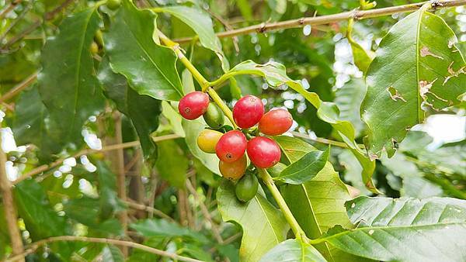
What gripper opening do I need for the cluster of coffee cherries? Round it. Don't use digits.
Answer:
five centimetres
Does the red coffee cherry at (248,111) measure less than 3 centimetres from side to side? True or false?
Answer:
true
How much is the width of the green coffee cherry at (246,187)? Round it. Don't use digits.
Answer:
one centimetre
